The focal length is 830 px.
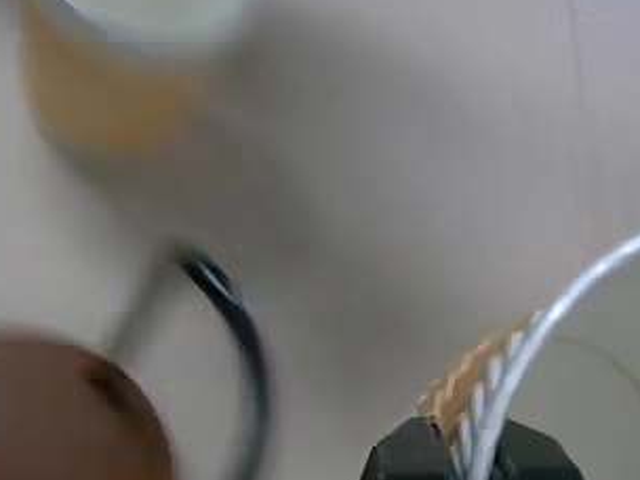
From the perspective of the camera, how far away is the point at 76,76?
0.914ft

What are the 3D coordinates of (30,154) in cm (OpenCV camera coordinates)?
(-10.1, -2.9, 30.2)

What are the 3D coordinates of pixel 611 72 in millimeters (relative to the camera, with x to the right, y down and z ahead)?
(163, -93, 468)

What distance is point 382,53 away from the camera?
396mm

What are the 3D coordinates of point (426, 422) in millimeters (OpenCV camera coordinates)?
(11, 19, 83)

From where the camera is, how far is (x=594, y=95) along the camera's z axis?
1.486 ft

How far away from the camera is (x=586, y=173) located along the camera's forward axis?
0.42 metres

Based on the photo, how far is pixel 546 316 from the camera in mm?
82

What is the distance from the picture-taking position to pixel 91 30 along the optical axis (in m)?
0.26

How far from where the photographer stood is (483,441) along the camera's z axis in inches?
2.97

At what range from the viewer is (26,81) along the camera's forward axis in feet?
0.99

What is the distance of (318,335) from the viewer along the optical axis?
313mm
